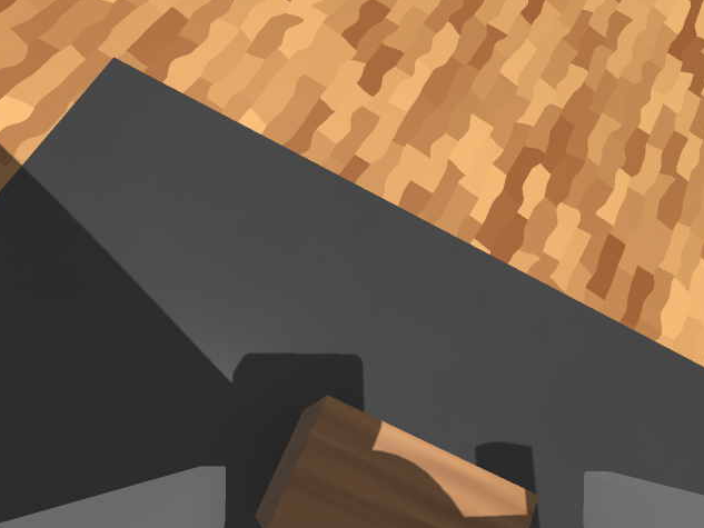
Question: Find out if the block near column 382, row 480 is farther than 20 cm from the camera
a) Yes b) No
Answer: b)

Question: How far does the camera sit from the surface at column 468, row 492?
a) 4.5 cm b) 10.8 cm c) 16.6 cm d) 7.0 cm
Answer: c)

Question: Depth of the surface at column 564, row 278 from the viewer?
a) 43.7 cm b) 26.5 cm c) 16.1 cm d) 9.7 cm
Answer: b)

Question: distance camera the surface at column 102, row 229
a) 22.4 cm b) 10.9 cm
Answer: a)

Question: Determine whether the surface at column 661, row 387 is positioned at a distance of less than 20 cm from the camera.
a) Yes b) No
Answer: b)

